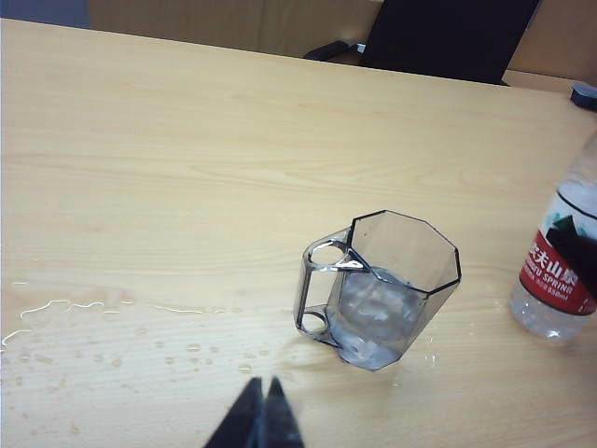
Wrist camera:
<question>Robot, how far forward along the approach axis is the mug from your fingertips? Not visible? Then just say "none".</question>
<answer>It's 14.6 centimeters.</answer>
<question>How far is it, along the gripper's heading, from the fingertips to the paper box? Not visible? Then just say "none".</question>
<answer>none</answer>
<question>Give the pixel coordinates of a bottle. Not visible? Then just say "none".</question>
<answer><555, 280></answer>
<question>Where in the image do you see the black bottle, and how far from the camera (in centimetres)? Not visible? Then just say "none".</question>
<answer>none</answer>
